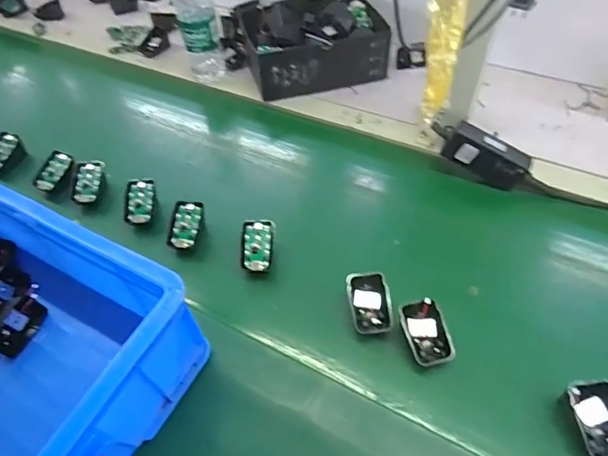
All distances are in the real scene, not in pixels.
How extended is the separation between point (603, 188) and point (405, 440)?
1.482 feet

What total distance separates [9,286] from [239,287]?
11.81 inches

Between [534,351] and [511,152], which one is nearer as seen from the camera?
[511,152]

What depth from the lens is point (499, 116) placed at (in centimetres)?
77.6

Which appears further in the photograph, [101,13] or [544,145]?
[101,13]

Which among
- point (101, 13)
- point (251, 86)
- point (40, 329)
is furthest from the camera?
point (101, 13)

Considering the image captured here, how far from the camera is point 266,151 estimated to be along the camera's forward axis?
0.757m

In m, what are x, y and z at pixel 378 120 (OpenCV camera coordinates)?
(0.124, -0.179, 0.784)

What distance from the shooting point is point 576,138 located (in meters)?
0.715

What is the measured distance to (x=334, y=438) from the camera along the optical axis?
0.452 m

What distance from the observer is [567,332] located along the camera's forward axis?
2.300ft

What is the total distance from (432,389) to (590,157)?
16.79 inches

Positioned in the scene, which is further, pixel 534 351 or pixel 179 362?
pixel 534 351

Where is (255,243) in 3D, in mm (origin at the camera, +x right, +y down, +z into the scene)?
(-64, 21, 595)

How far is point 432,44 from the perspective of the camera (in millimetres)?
241

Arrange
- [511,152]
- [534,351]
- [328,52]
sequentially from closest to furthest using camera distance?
[511,152] → [534,351] → [328,52]

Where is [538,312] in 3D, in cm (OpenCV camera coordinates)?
(36.0, 13.2, 71.4)

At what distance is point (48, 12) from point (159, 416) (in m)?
1.108

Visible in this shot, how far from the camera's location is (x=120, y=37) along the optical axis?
1015 millimetres

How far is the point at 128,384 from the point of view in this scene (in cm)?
38.8

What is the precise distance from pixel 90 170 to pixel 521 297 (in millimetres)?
701

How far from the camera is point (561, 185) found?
650mm

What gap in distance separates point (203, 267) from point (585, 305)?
0.561 metres
